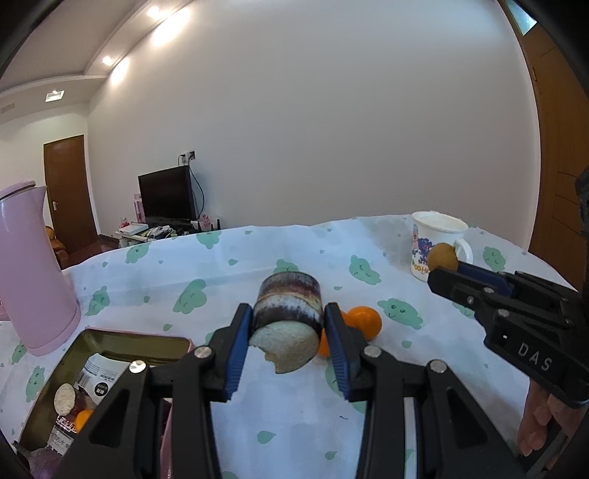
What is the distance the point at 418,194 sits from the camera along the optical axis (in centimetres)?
106.9

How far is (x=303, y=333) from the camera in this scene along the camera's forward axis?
0.099 metres

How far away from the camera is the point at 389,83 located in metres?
0.886

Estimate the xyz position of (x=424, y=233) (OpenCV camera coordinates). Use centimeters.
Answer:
(20.0, -2.6, 28.9)

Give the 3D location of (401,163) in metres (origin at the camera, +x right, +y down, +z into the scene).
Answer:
(0.617, -0.480, 1.048)

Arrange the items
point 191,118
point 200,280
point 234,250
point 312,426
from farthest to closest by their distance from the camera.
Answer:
point 191,118 → point 234,250 → point 200,280 → point 312,426

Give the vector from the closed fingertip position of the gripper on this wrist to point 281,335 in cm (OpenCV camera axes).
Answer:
(-0.3, 0.4, -3.2)

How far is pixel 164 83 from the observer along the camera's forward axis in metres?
1.422

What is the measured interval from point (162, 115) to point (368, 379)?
2316mm

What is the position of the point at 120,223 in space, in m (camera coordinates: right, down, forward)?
(-2.323, -0.392, 2.477)

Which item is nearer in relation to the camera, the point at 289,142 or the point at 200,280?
the point at 200,280

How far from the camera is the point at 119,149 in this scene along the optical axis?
199.7 centimetres

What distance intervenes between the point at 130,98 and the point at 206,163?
5.295ft

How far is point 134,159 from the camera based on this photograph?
1928 millimetres

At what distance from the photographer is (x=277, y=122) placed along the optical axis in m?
1.234

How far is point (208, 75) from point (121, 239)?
1.797 m

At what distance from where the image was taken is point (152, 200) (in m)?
1.773

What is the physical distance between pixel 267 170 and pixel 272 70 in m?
0.699

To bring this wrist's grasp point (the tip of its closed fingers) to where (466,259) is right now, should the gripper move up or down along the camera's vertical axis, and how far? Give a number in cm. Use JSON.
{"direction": "up", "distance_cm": 2.4}

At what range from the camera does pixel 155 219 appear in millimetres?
1848

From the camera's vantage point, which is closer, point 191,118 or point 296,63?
point 296,63

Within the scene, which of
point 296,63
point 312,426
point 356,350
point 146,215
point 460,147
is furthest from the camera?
point 146,215

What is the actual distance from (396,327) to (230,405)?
7.52 inches

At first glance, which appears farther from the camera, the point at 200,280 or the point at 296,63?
the point at 296,63

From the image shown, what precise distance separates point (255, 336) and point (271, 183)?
1397 mm

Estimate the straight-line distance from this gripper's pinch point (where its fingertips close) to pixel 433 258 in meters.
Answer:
0.106

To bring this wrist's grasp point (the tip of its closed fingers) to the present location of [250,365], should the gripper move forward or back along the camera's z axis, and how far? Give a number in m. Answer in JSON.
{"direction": "forward", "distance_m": 0.062}
